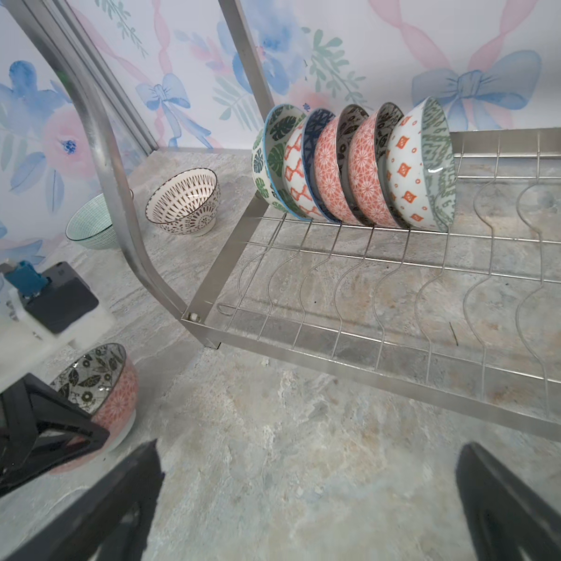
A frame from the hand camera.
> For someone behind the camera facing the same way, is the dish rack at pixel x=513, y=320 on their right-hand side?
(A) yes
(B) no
A
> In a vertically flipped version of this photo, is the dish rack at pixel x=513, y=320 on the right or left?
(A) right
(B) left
A
